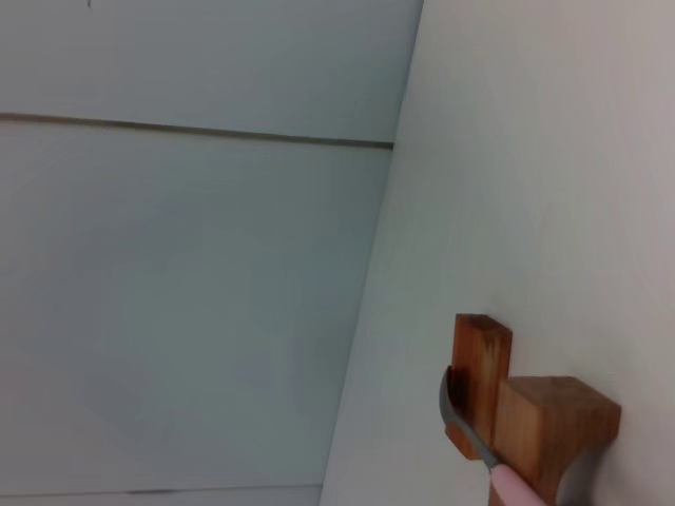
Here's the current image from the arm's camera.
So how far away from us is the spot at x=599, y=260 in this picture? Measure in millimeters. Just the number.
223
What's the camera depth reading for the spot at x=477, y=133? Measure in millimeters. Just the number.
332
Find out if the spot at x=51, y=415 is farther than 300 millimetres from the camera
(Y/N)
Y
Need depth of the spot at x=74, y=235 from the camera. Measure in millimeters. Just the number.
480
